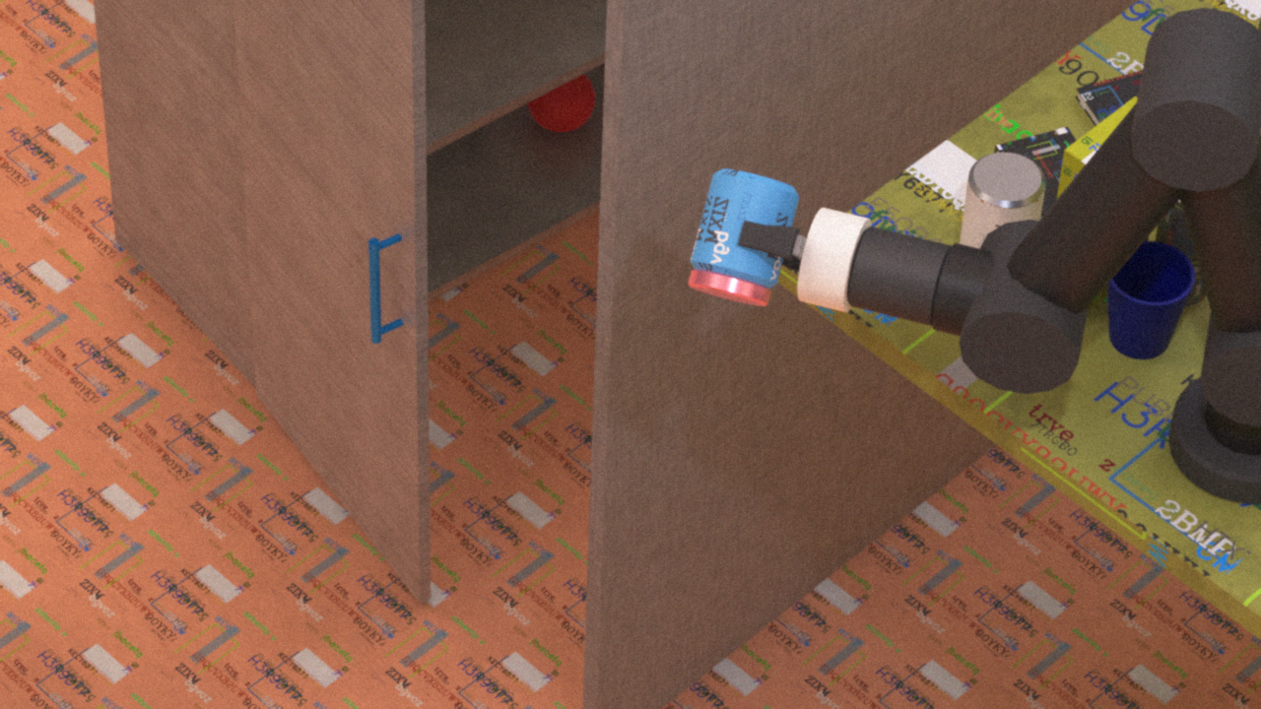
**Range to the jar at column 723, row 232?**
3.39 m

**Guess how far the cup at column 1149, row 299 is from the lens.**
3.57 m

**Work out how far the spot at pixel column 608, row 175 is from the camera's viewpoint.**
3.73 m

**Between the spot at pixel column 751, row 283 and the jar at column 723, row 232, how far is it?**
0.05 m

